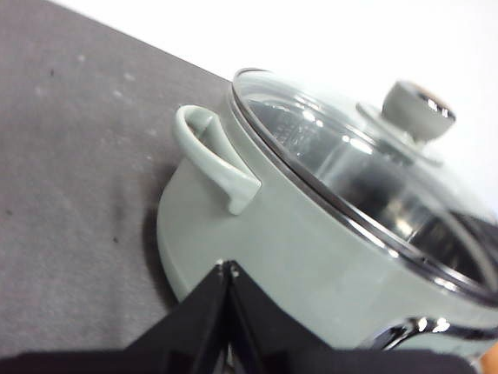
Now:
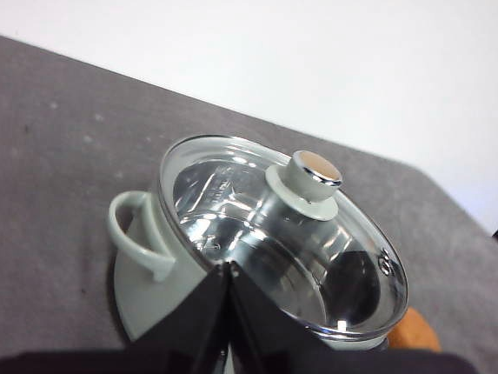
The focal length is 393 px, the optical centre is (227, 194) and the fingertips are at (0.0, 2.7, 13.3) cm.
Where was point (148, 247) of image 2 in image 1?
[226, 161]
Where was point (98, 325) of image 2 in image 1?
[133, 280]
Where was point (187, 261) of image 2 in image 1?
[278, 183]
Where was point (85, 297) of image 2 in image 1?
[118, 247]
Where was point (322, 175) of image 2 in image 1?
[436, 104]
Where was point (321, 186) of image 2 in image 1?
[434, 117]
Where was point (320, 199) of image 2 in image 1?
[428, 137]
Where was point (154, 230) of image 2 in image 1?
[229, 148]
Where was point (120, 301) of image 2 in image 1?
[167, 249]
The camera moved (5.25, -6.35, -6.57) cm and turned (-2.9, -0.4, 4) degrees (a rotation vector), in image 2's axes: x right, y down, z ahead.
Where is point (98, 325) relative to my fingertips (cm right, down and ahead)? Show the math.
In image 1: (133, 280)
Lens distortion: small
Without the rotation = (133, 280) rotated by (2.9, 0.4, -4) degrees = (142, 265)
Parallax in y = 265 − 325 = -60 px
Pixels from centre = 265 − 194 = 71 px
Depth = (focal length × move down − pixels from centre × move ahead) ÷ parallax = (393 × (-6.35) − 71 × (-6.57)) ÷ (-60) = (-2495.55 − (-466.47)) ÷ (-60) = -2029.08 ÷ (-60) = 33.8 cm
Right of the camera = (x − centre x) × depth ÷ focal length = (98 − 227) × 33.8 ÷ 393 = -11.1 cm
Down from the camera = (y − centre y) × depth ÷ focal length = (325 − 194) × 33.8 ÷ 393 = 11.3 cm
From the fingertips = (right, down, depth) − fingertips = (-11.1, 11.3, 33.8) − (0.0, 2.7, 13.3) = (-11.1, 8.6, 20.5) cm
Between the fingers? no
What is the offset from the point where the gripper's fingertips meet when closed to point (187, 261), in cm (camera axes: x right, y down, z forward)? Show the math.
In image 1: (278, 183)
Lens distortion: small
Without the rotation = (278, 183) rotated by (2.9, 0.4, -4) degrees = (279, 159)
Parallax in y = 159 − 261 = -102 px
Pixels from centre = 159 − 194 = -35 px
Depth = (focal length × move down − pixels from centre × move ahead) ÷ parallax = (393 × (-6.35) − (-35) × (-6.57)) ÷ (-102) = (-2495.55 − 229.95) ÷ (-102) = -2725.5 ÷ (-102) = 26.7 cm
Right of the camera = (x − centre x) × depth ÷ focal length = (187 − 227) × 26.7 ÷ 393 = -2.7 cm
Down from the camera = (y − centre y) × depth ÷ focal length = (261 − 194) × 26.7 ÷ 393 = 4.6 cm
From the fingertips = (right, down, depth) − fingertips = (-2.7, 4.6, 26.7) − (0.0, 2.7, 13.3) = (-2.7, 1.9, 13.4) cm
Between the fingers? no
